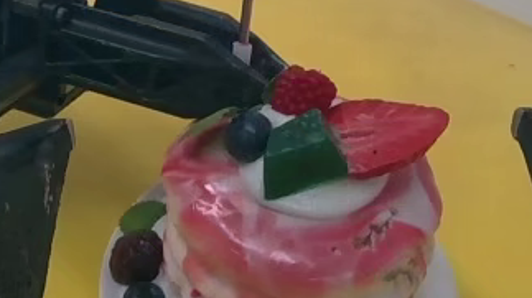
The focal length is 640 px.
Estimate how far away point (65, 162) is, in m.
0.101
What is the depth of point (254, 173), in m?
0.182
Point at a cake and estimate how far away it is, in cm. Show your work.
Location: (302, 198)
Edge pixels: (166, 202), (424, 276)
Size in pixels = √((424 - 166)² + (276 - 202)²) = 268 px
Real size ≈ 7.9 cm
Depth = focal length · real size / size in pixels = 640 · 7.9 / 268 = 18.9 cm
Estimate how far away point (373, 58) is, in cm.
38.0
